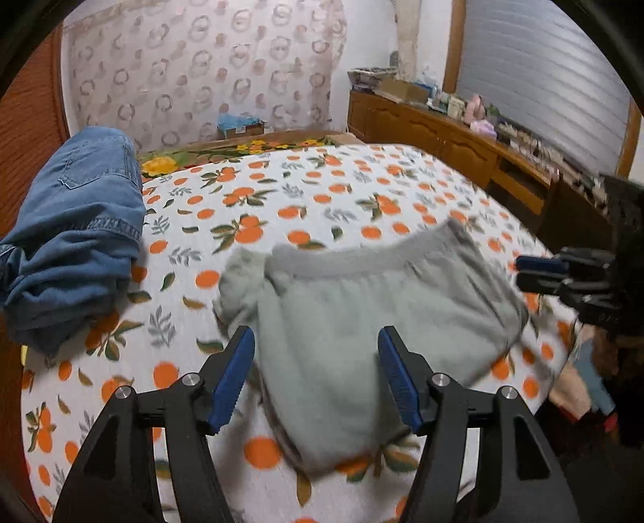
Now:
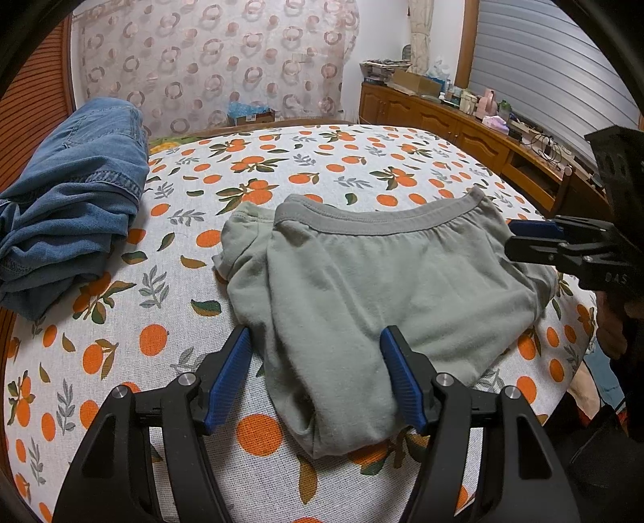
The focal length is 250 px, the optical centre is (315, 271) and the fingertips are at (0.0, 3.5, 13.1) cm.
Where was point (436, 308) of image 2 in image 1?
[414, 337]
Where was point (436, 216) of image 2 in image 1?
[412, 251]
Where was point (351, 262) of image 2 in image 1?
[335, 303]
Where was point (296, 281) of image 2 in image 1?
[286, 326]
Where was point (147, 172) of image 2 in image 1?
[144, 213]
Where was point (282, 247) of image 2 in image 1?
[274, 297]
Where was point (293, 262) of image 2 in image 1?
[284, 312]
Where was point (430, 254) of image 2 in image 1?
[408, 288]
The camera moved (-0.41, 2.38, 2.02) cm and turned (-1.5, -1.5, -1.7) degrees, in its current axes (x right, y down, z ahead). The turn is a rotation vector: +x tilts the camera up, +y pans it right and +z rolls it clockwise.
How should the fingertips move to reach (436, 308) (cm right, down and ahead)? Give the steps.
Match in image 1: (414, 337)
Lens distortion: too large to triangulate
Depth by eye ≈ 12.6 cm
Right of the camera ≈ 6.7 cm
Down from the camera ≈ 2.0 cm
From the fingertips = (right, down, depth) - fingertips = (6.7, 2.0, 12.6) - (0.0, 3.5, 13.1) = (6.7, -1.5, -0.5) cm
Between the fingers? no
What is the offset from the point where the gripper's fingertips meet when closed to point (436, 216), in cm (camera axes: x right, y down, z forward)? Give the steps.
Match in image 1: (412, 251)
Lens distortion: too large to triangulate
Depth by eye ≈ 17.5 cm
Right of the camera ≈ 9.4 cm
Down from the camera ≈ -4.3 cm
From the fingertips = (right, down, depth) - fingertips = (9.4, -4.3, 17.5) - (0.0, 3.5, 13.1) = (9.4, -7.8, 4.4) cm
Between the fingers? no
